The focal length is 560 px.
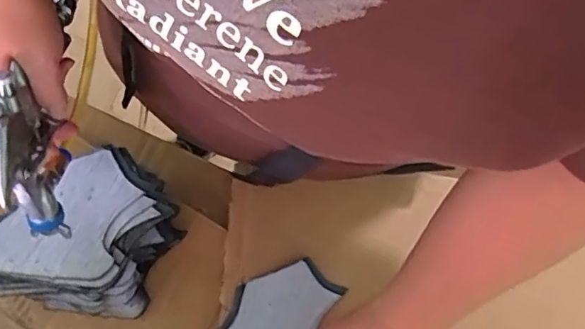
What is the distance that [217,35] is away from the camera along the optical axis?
27.5 centimetres

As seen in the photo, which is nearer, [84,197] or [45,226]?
[45,226]

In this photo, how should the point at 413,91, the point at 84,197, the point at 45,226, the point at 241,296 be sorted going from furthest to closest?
the point at 241,296
the point at 84,197
the point at 45,226
the point at 413,91

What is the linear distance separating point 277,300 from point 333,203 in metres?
0.117

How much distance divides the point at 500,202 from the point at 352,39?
231mm

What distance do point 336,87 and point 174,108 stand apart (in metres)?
0.268

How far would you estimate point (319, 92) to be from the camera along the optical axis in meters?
0.269

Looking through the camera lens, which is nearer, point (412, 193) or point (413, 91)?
point (413, 91)

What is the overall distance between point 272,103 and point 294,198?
1.036 ft

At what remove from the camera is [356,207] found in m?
0.606

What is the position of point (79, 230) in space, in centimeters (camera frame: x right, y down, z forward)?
(-17.5, 5.4, 45.0)

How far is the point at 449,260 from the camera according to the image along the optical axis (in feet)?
1.466

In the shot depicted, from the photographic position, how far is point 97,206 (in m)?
0.465

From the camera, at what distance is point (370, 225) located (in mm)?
601

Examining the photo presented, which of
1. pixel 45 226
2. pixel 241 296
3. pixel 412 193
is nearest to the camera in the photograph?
pixel 45 226

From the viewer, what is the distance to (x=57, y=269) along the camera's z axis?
44.2 cm

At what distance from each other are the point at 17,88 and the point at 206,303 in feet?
0.945

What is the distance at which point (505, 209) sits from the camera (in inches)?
16.89

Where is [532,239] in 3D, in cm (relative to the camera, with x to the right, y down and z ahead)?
(16.6, 5.2, 43.0)

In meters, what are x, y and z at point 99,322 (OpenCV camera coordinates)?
(-0.186, 0.152, 0.533)

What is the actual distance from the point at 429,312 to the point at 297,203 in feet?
0.600

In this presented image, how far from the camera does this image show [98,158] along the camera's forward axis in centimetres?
46.8

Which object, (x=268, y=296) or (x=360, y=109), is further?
(x=268, y=296)
